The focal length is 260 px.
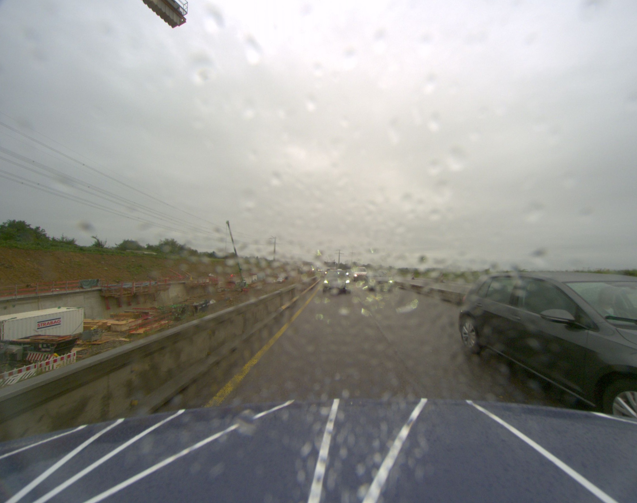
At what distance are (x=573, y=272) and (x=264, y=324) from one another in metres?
30.3

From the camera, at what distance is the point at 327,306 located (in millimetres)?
11262

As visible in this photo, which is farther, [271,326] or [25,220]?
[25,220]

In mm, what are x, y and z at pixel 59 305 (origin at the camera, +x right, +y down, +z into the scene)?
(-30504, 6519, 32778)

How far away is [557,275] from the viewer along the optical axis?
78.1 feet

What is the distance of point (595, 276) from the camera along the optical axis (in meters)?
19.9

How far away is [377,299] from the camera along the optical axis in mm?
13596

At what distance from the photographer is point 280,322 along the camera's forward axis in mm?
8186

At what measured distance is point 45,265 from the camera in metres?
38.8

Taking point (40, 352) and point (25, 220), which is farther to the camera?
point (25, 220)

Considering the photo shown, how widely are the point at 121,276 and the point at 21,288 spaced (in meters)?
14.9

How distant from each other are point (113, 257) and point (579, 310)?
65.5 m

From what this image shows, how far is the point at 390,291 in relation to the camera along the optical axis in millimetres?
17998

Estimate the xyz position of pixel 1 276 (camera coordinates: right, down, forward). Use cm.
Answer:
(-3620, 305, 3256)

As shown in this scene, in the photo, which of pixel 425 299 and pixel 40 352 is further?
pixel 40 352

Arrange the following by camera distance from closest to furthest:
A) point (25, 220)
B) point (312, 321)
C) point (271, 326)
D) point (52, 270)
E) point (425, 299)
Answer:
point (271, 326)
point (312, 321)
point (425, 299)
point (52, 270)
point (25, 220)

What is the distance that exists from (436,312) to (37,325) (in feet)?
105

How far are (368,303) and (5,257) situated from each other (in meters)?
48.2

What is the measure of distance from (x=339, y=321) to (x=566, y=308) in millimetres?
5587

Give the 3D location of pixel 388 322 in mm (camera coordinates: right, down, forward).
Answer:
(2226, 2192, 7753)

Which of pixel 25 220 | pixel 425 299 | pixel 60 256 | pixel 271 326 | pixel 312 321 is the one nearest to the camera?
pixel 271 326

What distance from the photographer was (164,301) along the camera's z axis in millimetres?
50516

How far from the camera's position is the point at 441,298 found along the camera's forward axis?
1236 centimetres
